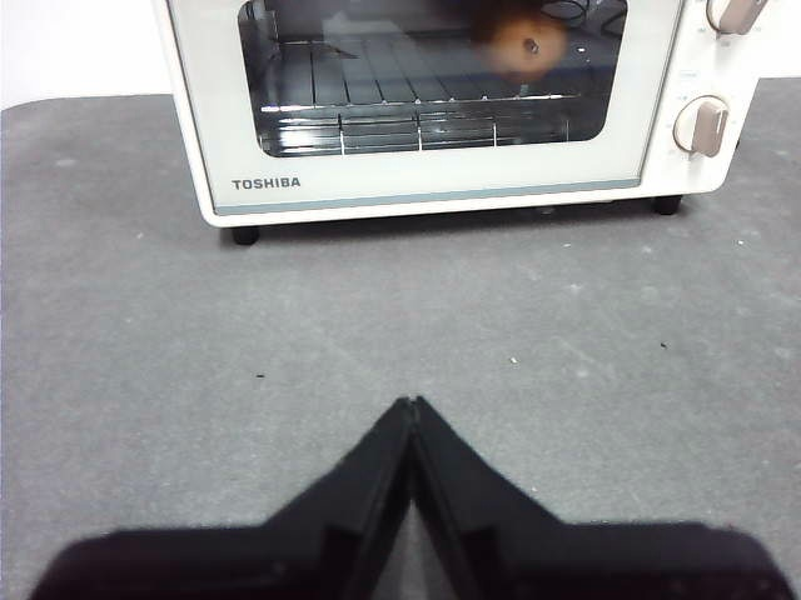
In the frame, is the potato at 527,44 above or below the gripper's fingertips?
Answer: above
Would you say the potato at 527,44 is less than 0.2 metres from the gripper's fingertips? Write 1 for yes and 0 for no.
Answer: 0
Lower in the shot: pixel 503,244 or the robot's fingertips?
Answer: the robot's fingertips
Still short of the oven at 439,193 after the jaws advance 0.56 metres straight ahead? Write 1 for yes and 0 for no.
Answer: 0
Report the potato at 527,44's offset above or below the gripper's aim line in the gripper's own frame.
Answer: up: 0.095 metres
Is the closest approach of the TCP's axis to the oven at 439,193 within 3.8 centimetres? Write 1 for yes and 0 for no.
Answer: 1
